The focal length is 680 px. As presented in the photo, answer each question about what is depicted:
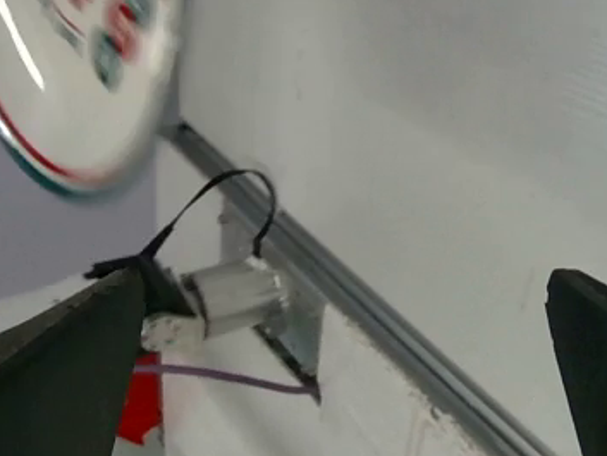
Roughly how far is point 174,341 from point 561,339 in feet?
1.562

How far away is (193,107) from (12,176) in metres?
0.228

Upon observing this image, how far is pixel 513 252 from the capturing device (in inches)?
15.22

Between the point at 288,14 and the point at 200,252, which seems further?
the point at 200,252

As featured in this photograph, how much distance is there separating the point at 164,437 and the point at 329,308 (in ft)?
2.229

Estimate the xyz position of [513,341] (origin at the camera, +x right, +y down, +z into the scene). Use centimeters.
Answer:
(12.6, 6.8, 40.4)

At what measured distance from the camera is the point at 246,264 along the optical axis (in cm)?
65.2

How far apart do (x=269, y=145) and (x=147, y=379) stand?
0.600m

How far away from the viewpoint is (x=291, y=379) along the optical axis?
675 millimetres

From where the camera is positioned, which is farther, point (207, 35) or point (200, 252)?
point (200, 252)

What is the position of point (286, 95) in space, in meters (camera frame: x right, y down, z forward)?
(-0.014, -0.113, 0.574)

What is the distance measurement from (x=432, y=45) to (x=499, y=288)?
15.3cm

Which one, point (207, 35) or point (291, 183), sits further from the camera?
point (207, 35)

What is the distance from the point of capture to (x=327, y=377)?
0.610 metres

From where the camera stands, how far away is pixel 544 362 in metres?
0.385

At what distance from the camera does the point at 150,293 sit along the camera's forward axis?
1.874ft

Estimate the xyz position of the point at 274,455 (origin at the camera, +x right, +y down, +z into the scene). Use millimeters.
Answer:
(-31, 246, 757)

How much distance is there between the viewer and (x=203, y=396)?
926 mm

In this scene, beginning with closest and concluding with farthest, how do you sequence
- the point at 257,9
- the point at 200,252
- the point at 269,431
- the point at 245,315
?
1. the point at 257,9
2. the point at 245,315
3. the point at 269,431
4. the point at 200,252

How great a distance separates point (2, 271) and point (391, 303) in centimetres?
55.2

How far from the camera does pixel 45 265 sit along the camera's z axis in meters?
0.877

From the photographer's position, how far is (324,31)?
0.503 metres

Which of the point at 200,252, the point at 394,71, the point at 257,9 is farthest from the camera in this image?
the point at 200,252
